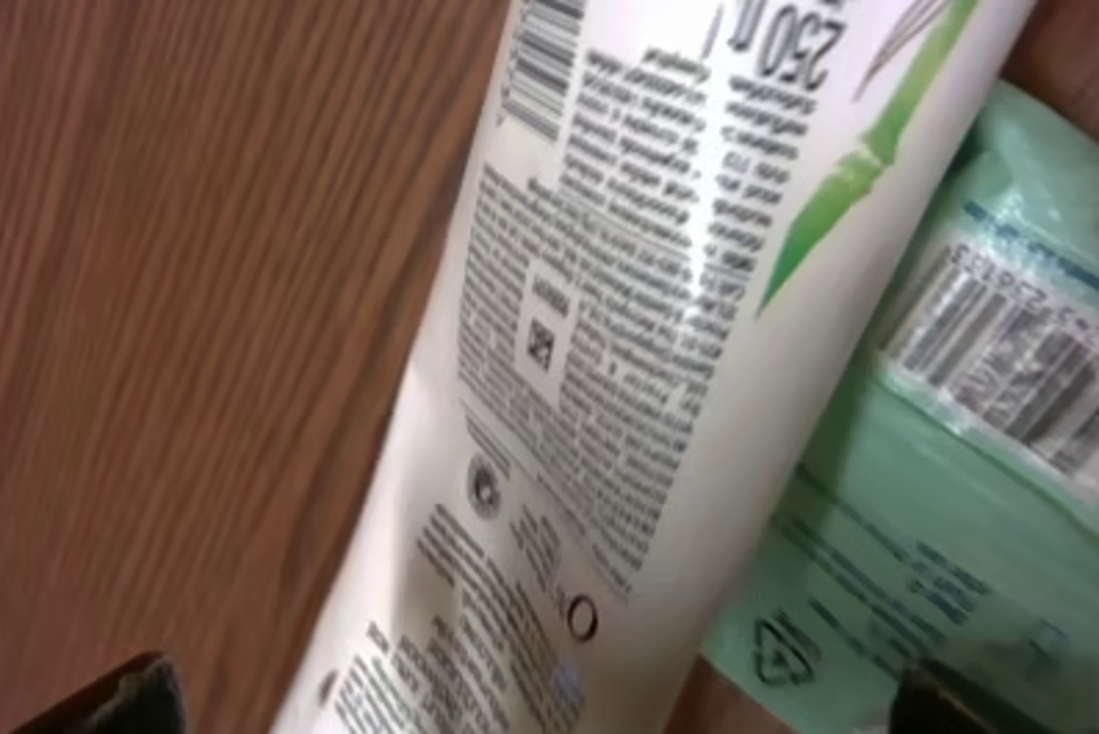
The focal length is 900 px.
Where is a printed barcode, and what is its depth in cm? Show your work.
Pixel: (1042, 369)
Opposite edges: (985, 422), (1062, 301)
Size in pixels = sqrt((1062 - 985)^2 + (422 - 301)^2) = 143 px
True size ≈ 1.6 cm
Depth = focal length * true size / size in pixels = 900 * 1.6 / 143 = 10.1 cm
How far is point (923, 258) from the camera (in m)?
0.10
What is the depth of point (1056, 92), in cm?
10.3
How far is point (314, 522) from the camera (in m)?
0.18
